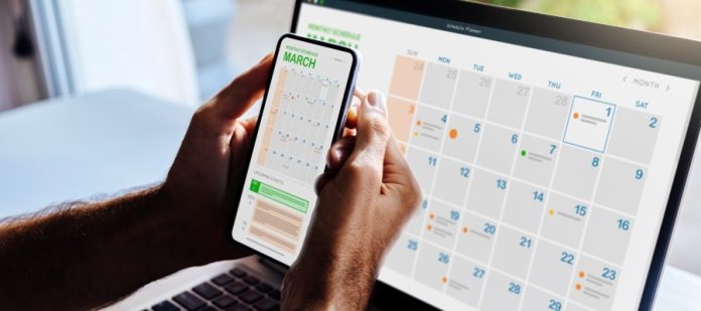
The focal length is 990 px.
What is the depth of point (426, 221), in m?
0.633
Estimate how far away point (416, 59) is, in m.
0.644
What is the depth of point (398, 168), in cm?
61.5
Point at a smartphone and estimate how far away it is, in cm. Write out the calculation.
Position in the image: (292, 143)
Endpoints: (262, 254), (322, 42)
Apparent size = √((322 − 262)² + (254 − 42)²) = 220 px
Actual size ≈ 14.2 cm
Distance = focal length × actual size / apparent size = 990 × 14.2 / 220 = 63.9 cm
